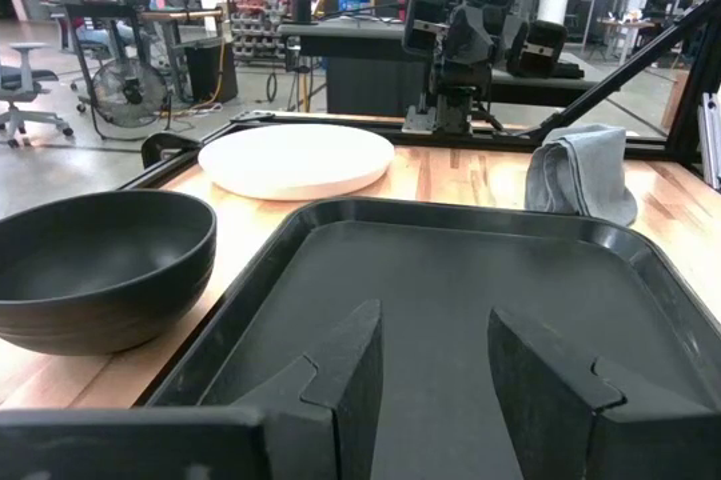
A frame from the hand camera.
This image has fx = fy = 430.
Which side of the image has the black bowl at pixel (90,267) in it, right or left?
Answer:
left
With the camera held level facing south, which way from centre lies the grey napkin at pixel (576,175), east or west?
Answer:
west
